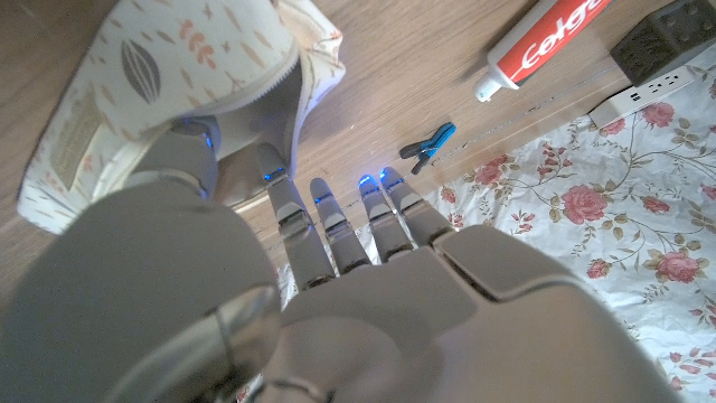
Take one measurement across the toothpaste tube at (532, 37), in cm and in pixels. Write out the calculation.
Real span: about 3.3 cm
Edges: (518, 22), (550, 57)
Span in the image = sqrt((550 - 518)^2 + (57 - 22)^2) = 47 px
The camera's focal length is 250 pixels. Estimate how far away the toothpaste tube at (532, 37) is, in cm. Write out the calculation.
Depth = focal length * real span / span in the image = 250 * 3.3 / 47 = 17.6 cm
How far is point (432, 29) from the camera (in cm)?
16.3
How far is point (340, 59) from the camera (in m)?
0.154
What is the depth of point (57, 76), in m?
0.103
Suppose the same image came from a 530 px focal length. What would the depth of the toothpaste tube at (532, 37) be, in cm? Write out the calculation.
Depth = focal length * real span / span in the image = 530 * 3.3 / 47 = 37.2 cm
